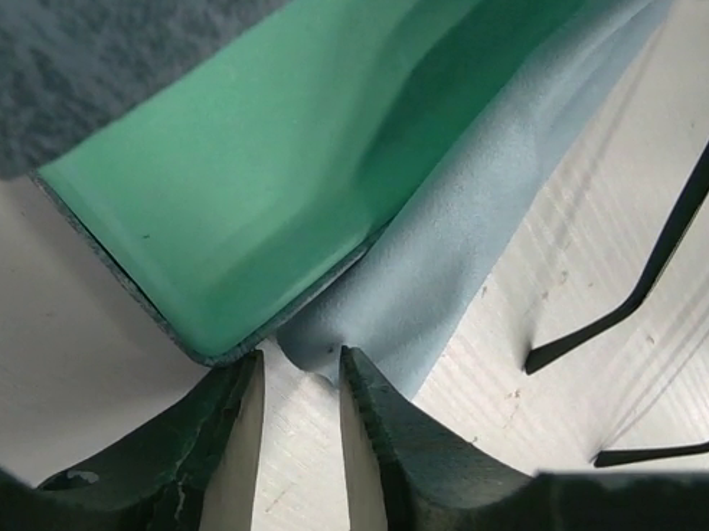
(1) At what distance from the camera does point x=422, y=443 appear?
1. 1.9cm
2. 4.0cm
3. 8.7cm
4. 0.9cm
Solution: 3
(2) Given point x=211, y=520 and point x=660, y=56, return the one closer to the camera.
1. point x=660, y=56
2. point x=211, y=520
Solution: 2
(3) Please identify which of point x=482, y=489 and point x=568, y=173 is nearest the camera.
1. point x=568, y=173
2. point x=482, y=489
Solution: 2
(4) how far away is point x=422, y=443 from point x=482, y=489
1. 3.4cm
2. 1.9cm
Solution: 2
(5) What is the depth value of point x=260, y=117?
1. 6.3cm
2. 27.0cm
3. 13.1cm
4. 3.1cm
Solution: 3
